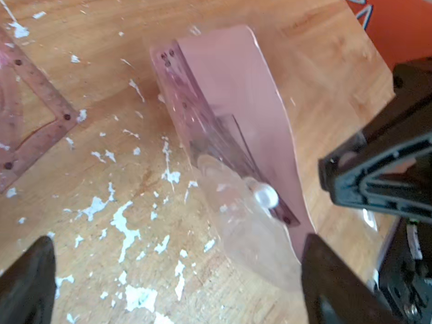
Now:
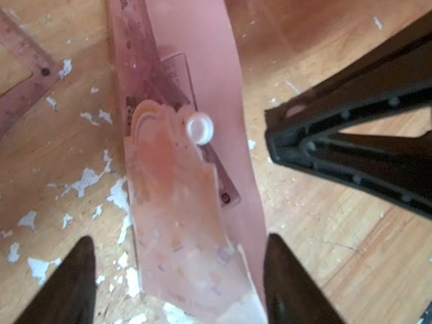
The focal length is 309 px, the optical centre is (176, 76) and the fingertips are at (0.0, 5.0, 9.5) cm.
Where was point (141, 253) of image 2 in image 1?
[137, 271]
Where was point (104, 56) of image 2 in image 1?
[110, 109]
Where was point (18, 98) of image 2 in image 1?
[45, 136]
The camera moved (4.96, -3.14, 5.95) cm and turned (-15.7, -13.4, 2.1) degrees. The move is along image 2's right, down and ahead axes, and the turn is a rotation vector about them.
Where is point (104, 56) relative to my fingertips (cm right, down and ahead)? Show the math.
Match in image 1: (110, 109)
Lens distortion: small
Corrected for the turn = (110, 109) rotated by (15.7, 13.4, -2.1) degrees = (183, 25)
Parallax in x = 183 − 104 = 79 px
Pixels from centre = 183 − 176 = 7 px
Depth = (focal length × move right − pixels from centre × move ahead) / parallax = (309 × 4.96 − 7 × 5.95) / 79 = (1532.64 − 41.65) / 79 = 1490.99 / 79 = 18.9 cm
Right of the camera = (x − centre x) × depth / focal length = (104 − 176) × 18.9 / 309 = -4.4 cm
Down from the camera = (y − centre y) × depth / focal length = (56 − 76) × 18.9 / 309 = -1.2 cm
Offset = (right, down, depth) − fingertips = (-4.4, -1.2, 18.9) − (0.0, 5.0, 9.5) = (-4.4, -6.2, 9.4) cm
Between the fingers? no
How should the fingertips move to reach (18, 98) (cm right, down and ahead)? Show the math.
Match in image 1: (45, 136)
Lens distortion: small
Corrected for the turn = (45, 136) rotated by (15.7, 13.4, -2.1) degrees = (126, 52)
Parallax in x = 126 − 18 = 108 px
Pixels from centre = 126 − 176 = -50 px
Depth = (focal length × move right − pixels from centre × move ahead) / parallax = (309 × 4.96 − (-50) × 5.95) / 108 = (1532.64 − (-297.5)) / 108 = 1830.14 / 108 = 16.9 cm
Right of the camera = (x − centre x) × depth / focal length = (18 − 176) × 16.9 / 309 = -8.6 cm
Down from the camera = (y − centre y) × depth / focal length = (98 − 76) × 16.9 / 309 = 1.2 cm
Offset = (right, down, depth) − fingertips = (-8.6, 1.2, 16.9) − (0.0, 5.0, 9.5) = (-8.6, -3.8, 7.4) cm
Between the fingers? no
